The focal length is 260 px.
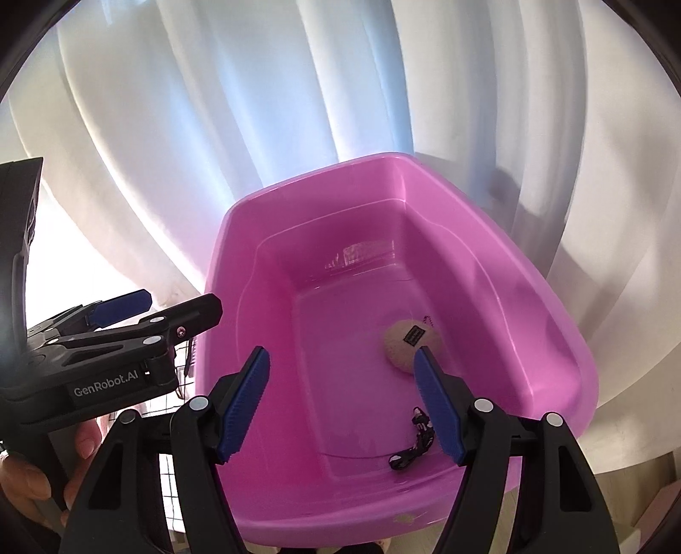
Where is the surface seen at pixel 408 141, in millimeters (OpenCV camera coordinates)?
(95, -214, 323)

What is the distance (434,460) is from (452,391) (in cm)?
23.2

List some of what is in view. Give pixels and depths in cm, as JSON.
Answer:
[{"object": "pink plastic tub", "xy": [221, 273], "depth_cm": 23.3}, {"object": "beige round pouch", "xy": [402, 341], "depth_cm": 29.8}]

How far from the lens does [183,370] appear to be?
0.39m

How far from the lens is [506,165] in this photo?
0.28 metres

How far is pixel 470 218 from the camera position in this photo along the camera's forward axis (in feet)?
0.67

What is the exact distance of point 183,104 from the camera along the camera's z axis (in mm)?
240

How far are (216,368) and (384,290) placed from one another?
0.931ft

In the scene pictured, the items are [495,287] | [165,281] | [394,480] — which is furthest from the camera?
[165,281]

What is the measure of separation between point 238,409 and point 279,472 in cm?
15.7

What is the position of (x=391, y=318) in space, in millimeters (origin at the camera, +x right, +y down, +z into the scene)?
(70, 40, 369)

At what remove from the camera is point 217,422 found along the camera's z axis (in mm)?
68

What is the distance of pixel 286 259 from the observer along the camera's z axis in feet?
1.24

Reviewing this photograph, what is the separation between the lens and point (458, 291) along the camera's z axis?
0.887ft

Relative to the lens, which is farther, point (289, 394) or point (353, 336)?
point (353, 336)

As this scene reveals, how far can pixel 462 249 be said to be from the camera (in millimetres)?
238

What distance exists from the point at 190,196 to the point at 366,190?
0.24 meters

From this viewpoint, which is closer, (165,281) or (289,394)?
(289,394)
